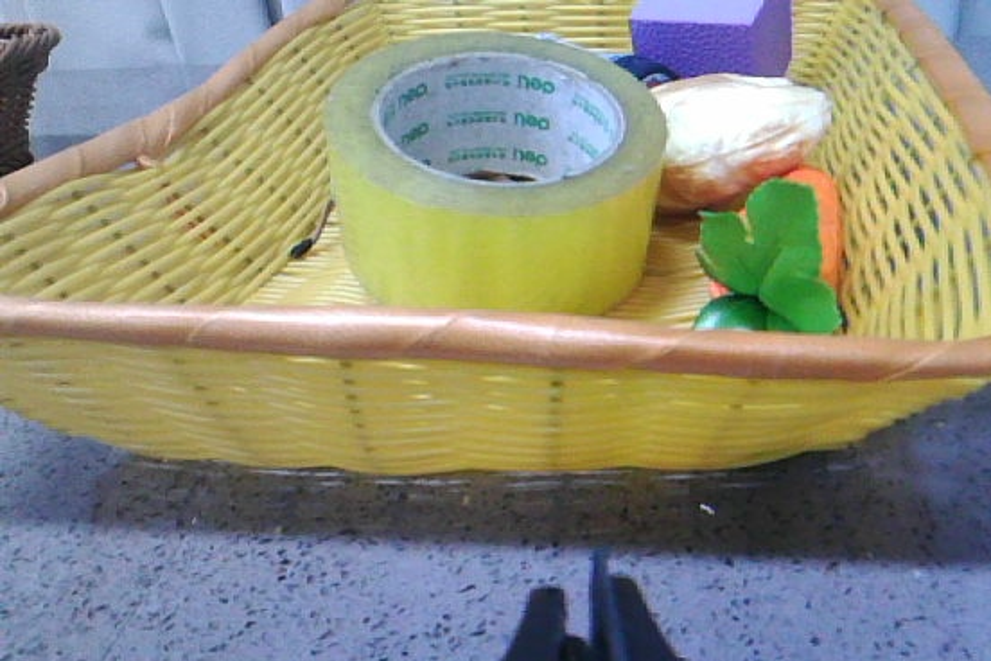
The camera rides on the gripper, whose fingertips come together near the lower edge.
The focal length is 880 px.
shift to point the jaws at the bread-like toy (mm; count right and up as positive) ... +57, +54
shift to point the jaws at the yellow basket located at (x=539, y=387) (mm; use signs: + is right and up) ... -10, +6
hand lateral shift for the purple block (mm; use signs: + is right) ... +57
the purple block along-axis offset from fingertips (mm) ... 337
forward gap from the jaw tips along the tool axis to the yellow basket (mm) ... 91
axial distance tip to the bread-like toy (mm) ... 238
